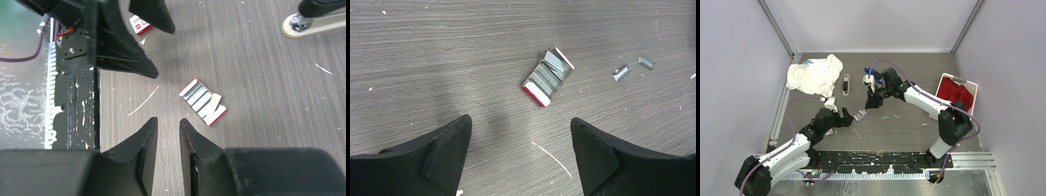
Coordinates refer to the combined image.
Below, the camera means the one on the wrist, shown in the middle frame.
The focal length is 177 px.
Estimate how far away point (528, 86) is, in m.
0.205
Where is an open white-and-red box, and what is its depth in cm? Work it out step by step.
Pixel: (548, 77)
Endpoints: (536, 67), (561, 85)
Apparent size = √((561 − 536)² + (85 − 67)²) = 31 px
Actual size ≈ 4.1 cm
Depth = focal length × actual size / apparent size = 177 × 4.1 / 31 = 23.4 cm
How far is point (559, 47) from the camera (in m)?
0.240
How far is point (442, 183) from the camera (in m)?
0.095
